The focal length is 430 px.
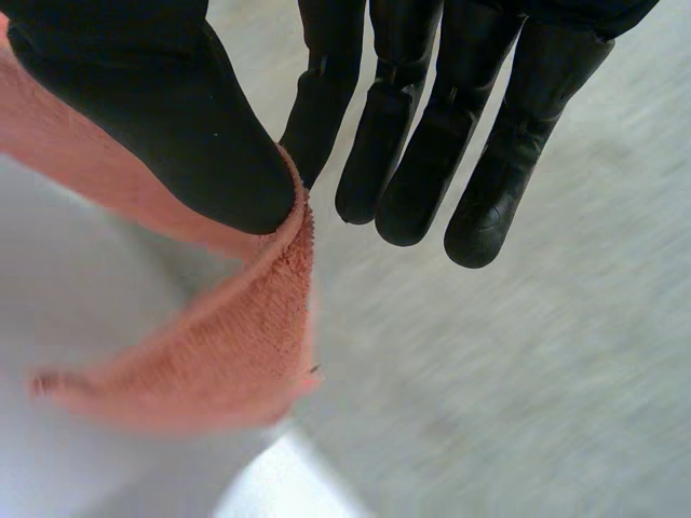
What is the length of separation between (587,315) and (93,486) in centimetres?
54.6

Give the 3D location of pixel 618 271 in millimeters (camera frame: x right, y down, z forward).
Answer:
(341, 20, 520)

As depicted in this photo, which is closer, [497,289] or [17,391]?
[17,391]

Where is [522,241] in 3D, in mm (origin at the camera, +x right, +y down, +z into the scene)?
(233, -18, 550)

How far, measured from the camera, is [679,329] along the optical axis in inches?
19.66

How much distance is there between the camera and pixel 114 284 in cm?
56.1

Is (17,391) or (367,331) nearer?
(17,391)

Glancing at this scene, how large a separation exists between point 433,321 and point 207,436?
1.012 ft

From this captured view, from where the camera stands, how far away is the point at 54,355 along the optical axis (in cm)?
39.6

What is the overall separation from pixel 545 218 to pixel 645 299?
0.15 m

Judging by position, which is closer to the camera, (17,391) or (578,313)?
(17,391)

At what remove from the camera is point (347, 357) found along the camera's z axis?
0.59 metres

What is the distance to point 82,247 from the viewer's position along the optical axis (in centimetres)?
57.6

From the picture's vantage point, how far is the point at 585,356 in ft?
1.71

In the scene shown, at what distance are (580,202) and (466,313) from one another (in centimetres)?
20.1

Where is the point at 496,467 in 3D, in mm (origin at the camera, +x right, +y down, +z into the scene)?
(195, 268, 532)

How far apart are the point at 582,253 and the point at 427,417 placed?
289 mm

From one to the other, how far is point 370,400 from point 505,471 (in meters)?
0.19

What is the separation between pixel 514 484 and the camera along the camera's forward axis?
0.53 metres

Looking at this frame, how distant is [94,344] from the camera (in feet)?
1.47

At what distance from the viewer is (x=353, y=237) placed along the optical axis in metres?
0.60
